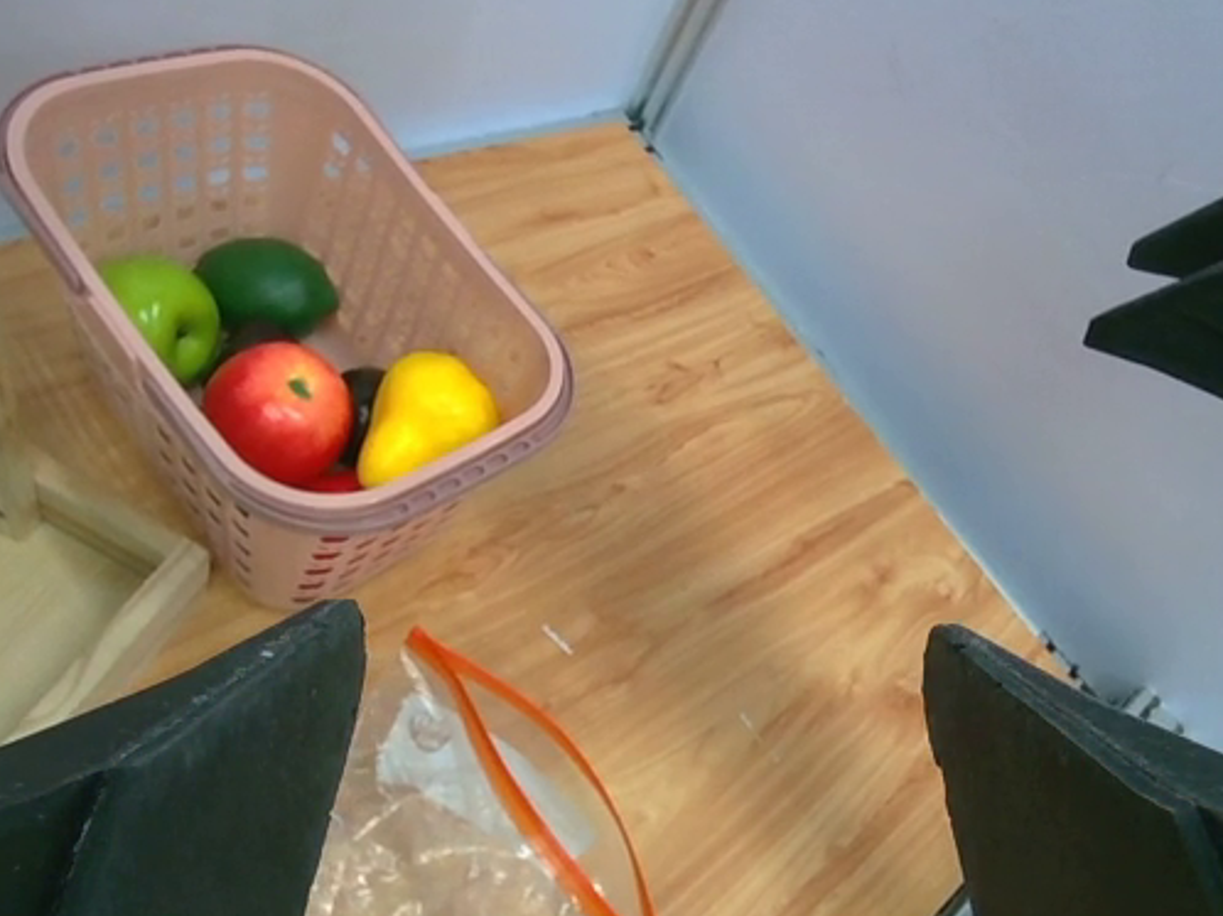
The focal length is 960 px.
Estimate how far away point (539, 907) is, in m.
0.55
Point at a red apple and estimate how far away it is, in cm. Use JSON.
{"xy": [276, 401], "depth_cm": 50.9}
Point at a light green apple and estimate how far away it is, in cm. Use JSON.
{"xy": [168, 303], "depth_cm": 55.8}
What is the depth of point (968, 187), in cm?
78.3
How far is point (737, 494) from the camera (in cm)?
76.4
